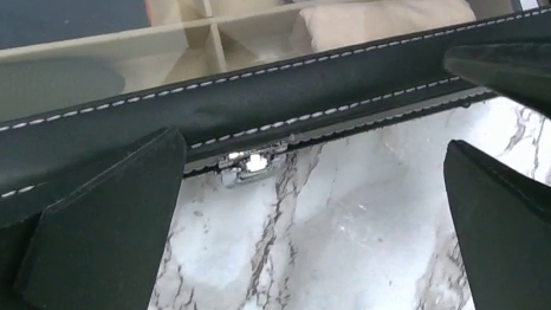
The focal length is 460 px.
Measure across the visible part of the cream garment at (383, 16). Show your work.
True size: about 9.4 cm
Edge pixels: (292, 33), (466, 1)
Size in the image = sqrt((466 - 292)^2 + (33 - 1)^2) = 177 px
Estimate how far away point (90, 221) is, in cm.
9.3
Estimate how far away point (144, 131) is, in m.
0.151
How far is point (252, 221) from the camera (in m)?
0.245
